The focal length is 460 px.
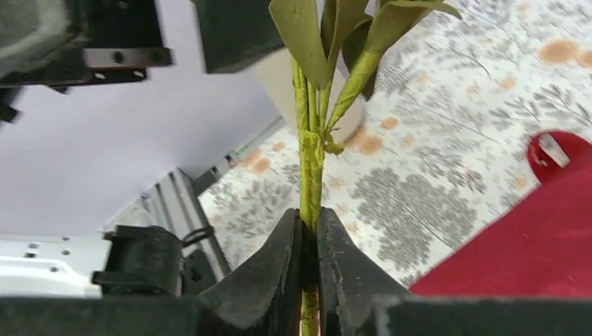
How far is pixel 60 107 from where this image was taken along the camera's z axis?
2.151ft

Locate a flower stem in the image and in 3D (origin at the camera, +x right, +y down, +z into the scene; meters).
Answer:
(312, 153), at (0.005, -0.004, 0.126)

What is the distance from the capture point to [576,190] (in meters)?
0.395

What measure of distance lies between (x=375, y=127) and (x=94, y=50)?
42.7cm

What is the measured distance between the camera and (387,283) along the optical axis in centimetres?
8.2

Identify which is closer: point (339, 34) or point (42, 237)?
point (339, 34)

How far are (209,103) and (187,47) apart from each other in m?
0.099

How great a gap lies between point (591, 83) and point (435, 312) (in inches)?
20.93

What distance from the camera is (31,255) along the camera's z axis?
1.389 feet

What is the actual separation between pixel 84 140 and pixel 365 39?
2.174 feet

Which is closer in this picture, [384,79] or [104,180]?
[384,79]

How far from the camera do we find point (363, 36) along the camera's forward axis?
0.123 meters

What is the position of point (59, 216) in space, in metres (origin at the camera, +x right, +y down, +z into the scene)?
(-0.379, 0.077, 0.740)

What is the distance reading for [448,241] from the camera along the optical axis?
0.437 m

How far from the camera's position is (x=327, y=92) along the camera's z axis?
12.2cm

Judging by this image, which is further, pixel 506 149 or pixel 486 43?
pixel 486 43

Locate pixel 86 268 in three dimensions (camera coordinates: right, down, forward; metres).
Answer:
(-0.191, 0.092, 0.423)

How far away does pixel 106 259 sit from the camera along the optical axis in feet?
1.418
